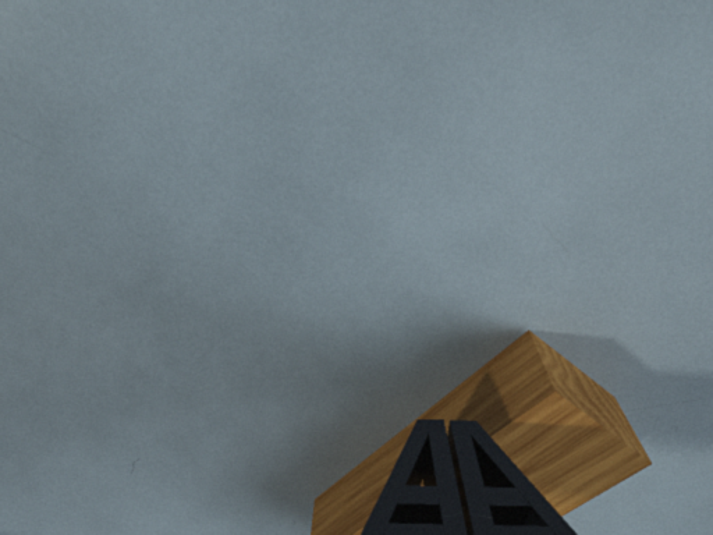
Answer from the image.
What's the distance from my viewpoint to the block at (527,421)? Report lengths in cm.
~9.4 cm

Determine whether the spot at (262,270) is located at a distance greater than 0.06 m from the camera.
yes

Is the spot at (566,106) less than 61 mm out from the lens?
no

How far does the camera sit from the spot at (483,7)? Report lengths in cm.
~7.7 cm

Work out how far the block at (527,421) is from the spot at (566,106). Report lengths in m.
~0.056 m

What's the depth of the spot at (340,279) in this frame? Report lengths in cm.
~10.1 cm

